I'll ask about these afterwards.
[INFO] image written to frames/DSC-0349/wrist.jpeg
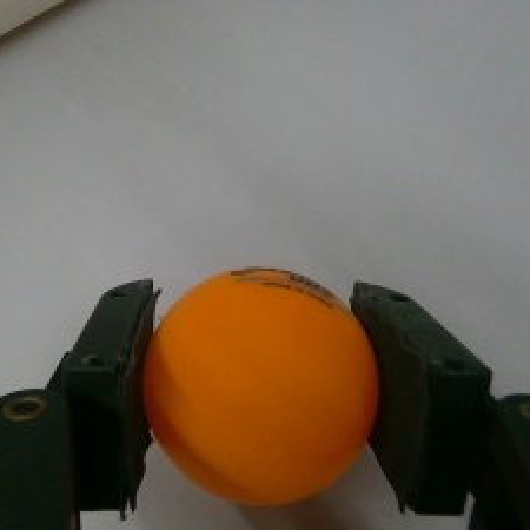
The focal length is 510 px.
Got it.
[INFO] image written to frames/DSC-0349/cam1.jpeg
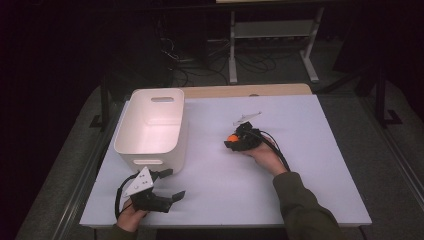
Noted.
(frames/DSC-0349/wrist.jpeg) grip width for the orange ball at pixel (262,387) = 1.3 in
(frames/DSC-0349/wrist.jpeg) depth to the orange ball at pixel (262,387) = 2.6 in
